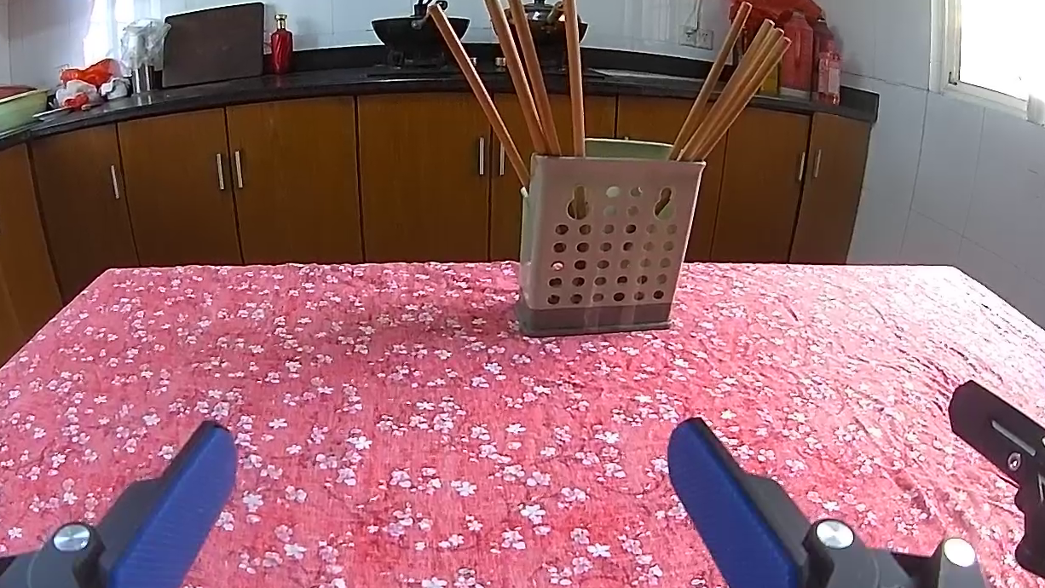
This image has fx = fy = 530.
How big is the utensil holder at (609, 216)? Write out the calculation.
Actual span ≈ 15.7 cm
Edge pixels: (605, 331), (615, 140)
Apparent span = √((615 - 605)² + (331 - 140)²) = 191 px
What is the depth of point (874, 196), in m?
1.588
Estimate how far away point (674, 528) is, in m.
0.233
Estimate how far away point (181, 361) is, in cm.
36.7
